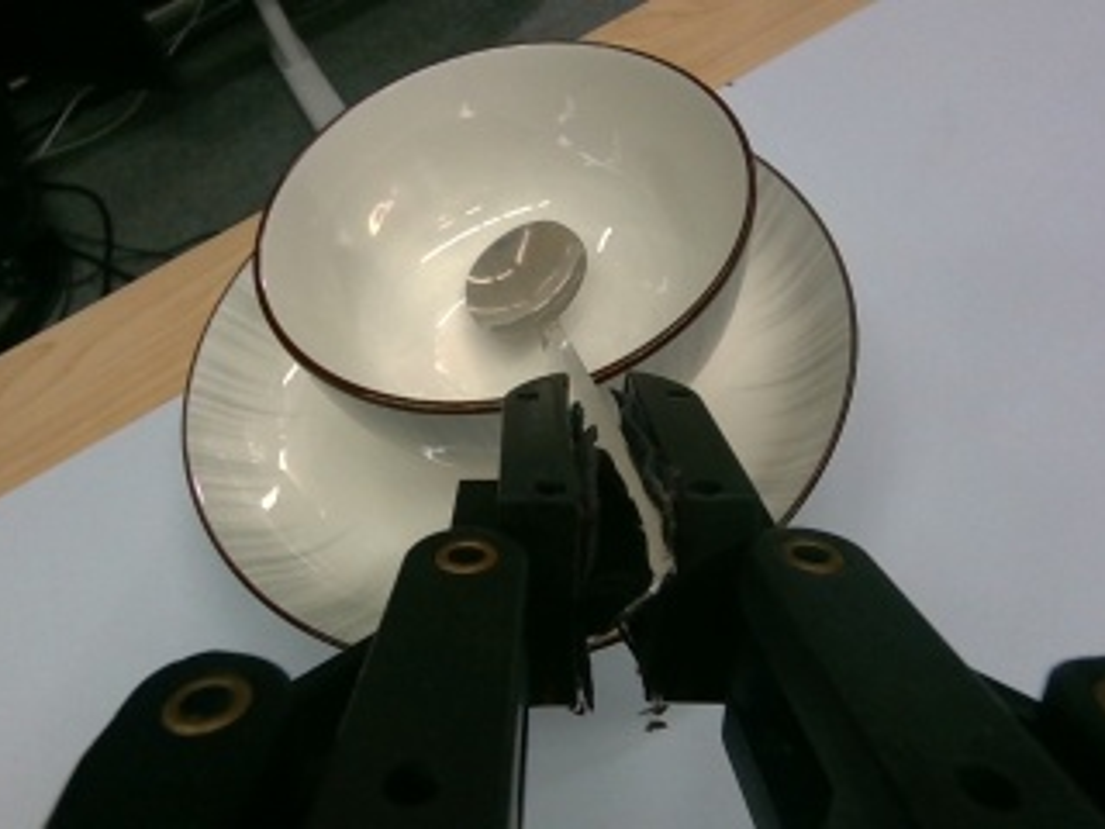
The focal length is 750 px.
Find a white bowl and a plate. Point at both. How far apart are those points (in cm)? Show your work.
White bowl: pixel (571, 132), depth ≈ 20.1 cm
Plate: pixel (322, 478), depth ≈ 21.1 cm
Offset across the image ≈ 11.6 cm
Depth offset = 21.1 - 20.1 = 1.0 cm
Distance = √(offset across the image² + depth offset²) = √(11.6² + 1.0²) = 11.6 cm
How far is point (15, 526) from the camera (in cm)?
24.1
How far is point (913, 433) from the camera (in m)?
0.196
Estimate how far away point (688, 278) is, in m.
0.182
